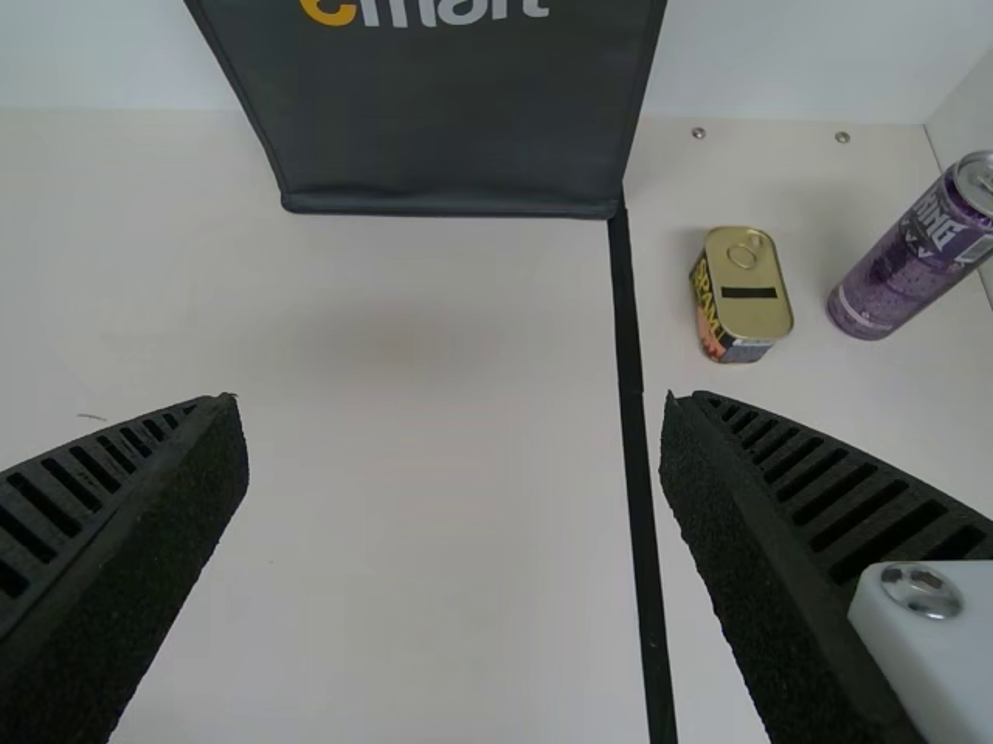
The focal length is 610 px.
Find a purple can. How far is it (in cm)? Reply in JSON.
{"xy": [916, 256], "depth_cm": 41.0}
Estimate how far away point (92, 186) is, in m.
0.55
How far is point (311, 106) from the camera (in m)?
0.44
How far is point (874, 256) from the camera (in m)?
0.45
